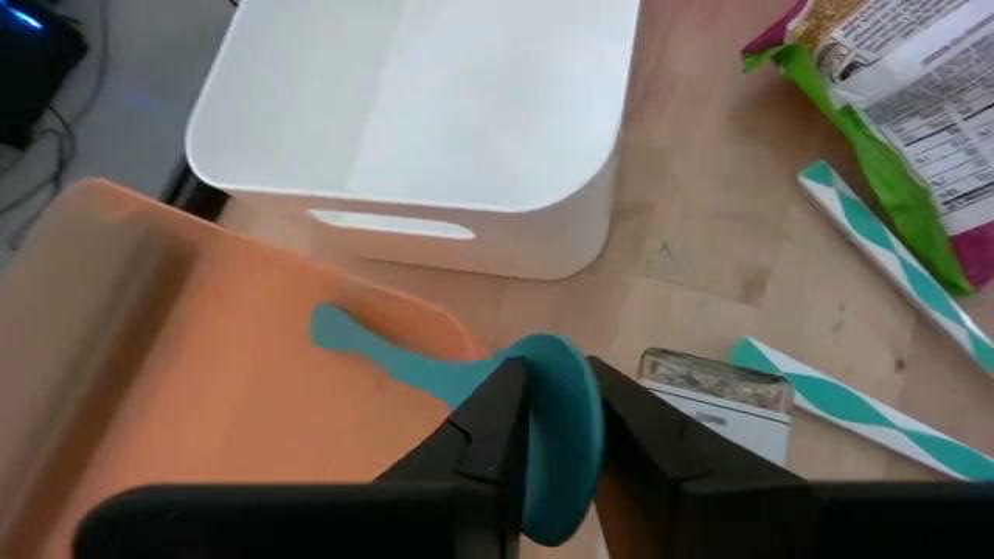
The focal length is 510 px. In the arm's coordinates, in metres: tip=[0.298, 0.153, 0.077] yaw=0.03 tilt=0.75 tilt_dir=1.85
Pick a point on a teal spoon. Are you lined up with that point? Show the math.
Teal spoon: at (564, 395)
Spot straight below the gripper: (547, 371)
Gap right in the image ~ 0.005 m
Gap up in the image ~ -0.007 m
Image right, in the arm's axes = (cos(yaw), sin(yaw)) = (cos(0.03), sin(0.03)) = (1.000, 0.030)
Image up, in the arm's axes = (-sin(yaw), cos(yaw)) = (-0.030, 1.000)
Move = gap right * image right + gap up * image up = 0.005 * (1.000, 0.030) + (-0.007) * (-0.030, 1.000) = (0.005, -0.007) m
New position = tip + move = (0.298, 0.153) + (0.005, -0.007) = (0.303, 0.146) m
Distance to move = sqrt(0.005**2 + (-0.007)**2) = 0.009 m
Lined up (within 0.02 m)? 0.009 < 0.02, so yes
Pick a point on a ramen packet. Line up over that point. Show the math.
Ramen packet: at (889, 59)
Spot straight below the gripper: (547, 371)
Gap right in the image ~ 0.104 m
Gap up in the image ~ 0.098 m
Image right, in the arm's axes = (cos(yaw), sin(yaw)) = (cos(0.03), sin(0.03)) = (1.000, 0.030)
Image up, in the arm's axes = (-sin(yaw), cos(yaw)) = (-0.030, 1.000)
Move = gap right * image right + gap up * image up = 0.104 * (1.000, 0.030) + 0.098 * (-0.030, 1.000) = (0.101, 0.101) m
New position = tip + move = (0.298, 0.153) + (0.101, 0.101) = (0.399, 0.254) m
Distance to move = sqrt(0.101**2 + 0.101**2) = 0.143 m
Already lined up (within 0.02 m)? 0.143 >= 0.02, so no
